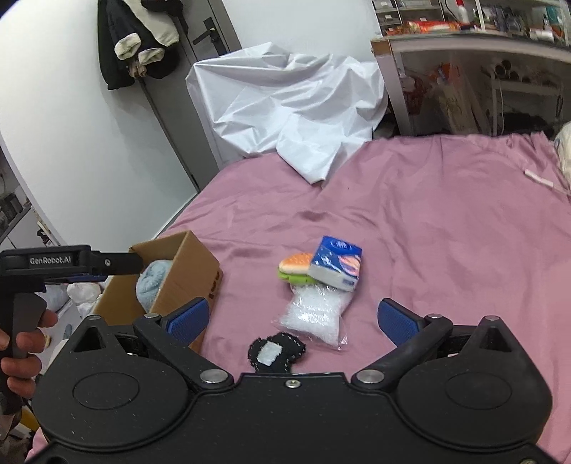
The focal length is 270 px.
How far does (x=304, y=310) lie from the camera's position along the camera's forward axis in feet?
0.86

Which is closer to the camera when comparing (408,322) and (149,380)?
(149,380)

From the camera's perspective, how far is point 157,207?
149.6 centimetres

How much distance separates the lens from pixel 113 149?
119.0cm

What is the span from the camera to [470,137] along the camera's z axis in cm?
43.3

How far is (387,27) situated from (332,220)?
0.68m

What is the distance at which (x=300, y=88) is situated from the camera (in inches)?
30.07

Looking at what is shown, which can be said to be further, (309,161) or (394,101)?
(394,101)

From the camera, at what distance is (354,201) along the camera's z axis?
42.3 centimetres

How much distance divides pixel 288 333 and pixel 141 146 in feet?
5.08

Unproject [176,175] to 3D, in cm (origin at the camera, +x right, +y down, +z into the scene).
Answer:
(-76.0, -39.7, 160.5)

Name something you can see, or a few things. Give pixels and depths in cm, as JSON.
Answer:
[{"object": "bed", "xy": [446, 232], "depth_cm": 29.9}]

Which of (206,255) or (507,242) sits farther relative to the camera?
(206,255)

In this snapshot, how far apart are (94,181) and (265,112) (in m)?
1.04

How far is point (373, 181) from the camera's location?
1.450 feet

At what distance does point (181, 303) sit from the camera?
0.986 ft

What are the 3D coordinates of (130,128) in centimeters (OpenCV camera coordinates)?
(-95.5, -63.0, 126.3)

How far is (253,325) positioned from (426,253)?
0.22 meters
